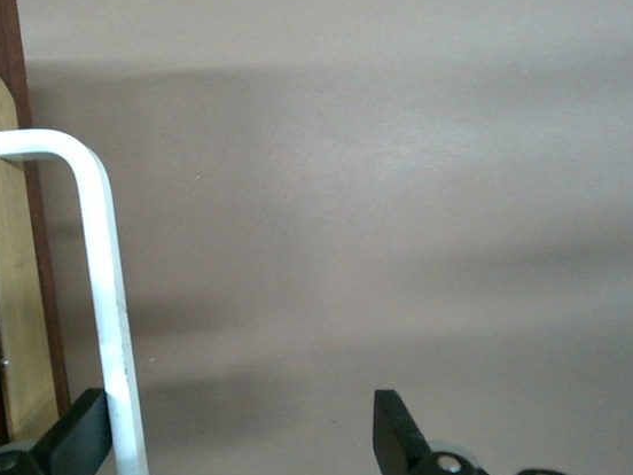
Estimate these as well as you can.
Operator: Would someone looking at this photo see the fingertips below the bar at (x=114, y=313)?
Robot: Yep
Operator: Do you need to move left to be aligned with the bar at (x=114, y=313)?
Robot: Yep
